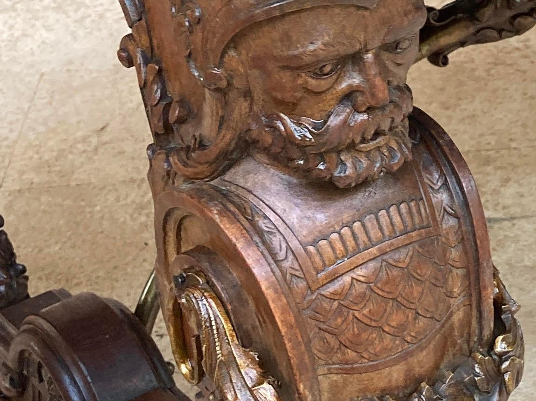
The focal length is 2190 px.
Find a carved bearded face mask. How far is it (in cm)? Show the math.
Location: (304, 67)
Edges: (205, 94), (417, 37)
Apparent size = sqrt((417 - 205)^2 + (94 - 37)^2) = 220 px
Physical size ≈ 10.7 cm
Depth = focal length * physical size / apparent size = 2190 * 10.7 / 220 = 106.5 cm
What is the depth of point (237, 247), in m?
1.080
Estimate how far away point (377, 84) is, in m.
1.077
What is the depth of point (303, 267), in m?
1.080
